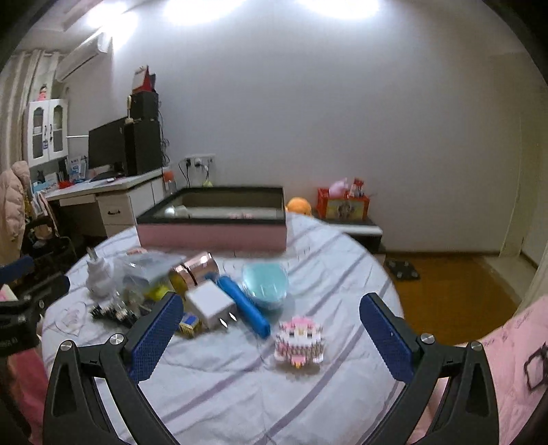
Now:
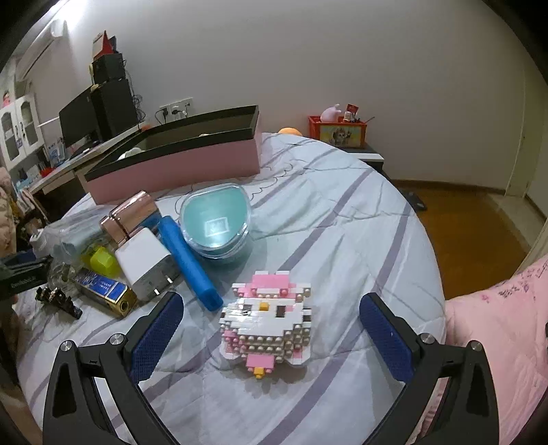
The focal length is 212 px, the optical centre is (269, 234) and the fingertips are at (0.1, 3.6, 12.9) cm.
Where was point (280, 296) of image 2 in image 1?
[308, 328]
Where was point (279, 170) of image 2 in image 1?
[300, 250]
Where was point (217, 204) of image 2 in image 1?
[267, 275]
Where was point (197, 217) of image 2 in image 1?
[254, 281]
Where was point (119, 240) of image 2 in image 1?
[188, 285]
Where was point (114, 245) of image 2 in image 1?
[176, 285]
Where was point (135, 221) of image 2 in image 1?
[200, 273]
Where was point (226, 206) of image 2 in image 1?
[273, 276]
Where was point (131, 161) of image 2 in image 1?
[184, 221]
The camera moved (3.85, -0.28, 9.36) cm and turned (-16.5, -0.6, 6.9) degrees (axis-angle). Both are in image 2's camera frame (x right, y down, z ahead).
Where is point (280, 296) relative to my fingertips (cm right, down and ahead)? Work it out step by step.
Same point in image 1: (308, 328)
Lens distortion: too large to triangulate
Depth by eye ≈ 10.3 cm
Right of the camera = (x - centre x) · depth / focal length = (280 - 269) · 10.3 / 212 = 0.5 cm
Down from the camera = (y - centre y) · depth / focal length = (296 - 234) · 10.3 / 212 = 3.0 cm
From the fingertips = (right, down, depth) - fingertips = (0.5, 3.0, 10.3) - (0.1, 3.6, 12.9) = (0.4, -0.6, -2.6) cm
Between the fingers? maybe
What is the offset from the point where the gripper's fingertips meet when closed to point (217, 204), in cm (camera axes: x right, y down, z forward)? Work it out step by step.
Same point in image 1: (267, 275)
Lens distortion: small
Corrected for the turn = (267, 275) rotated by (16.5, 0.6, -6.9) degrees = (270, 213)
Shift in x = 270 - 217 = 53 px
Pixels from centre = 270 - 269 = 1 px
Depth = (focal length · move right - pixels from centre · move ahead) / shift = (212 · 3.85 - 1 · 9.36) / 53 = (816.2 - 9.36) / 53 = 806.84 / 53 = 15.2 cm
Right of the camera ≈ -3.9 cm
Down from the camera ≈ -2.2 cm
From the fingertips = (right, down, depth) - fingertips = (-3.9, -2.2, 15.2) - (0.1, 3.6, 12.9) = (-4.0, -5.8, 2.3) cm
Between the fingers? no
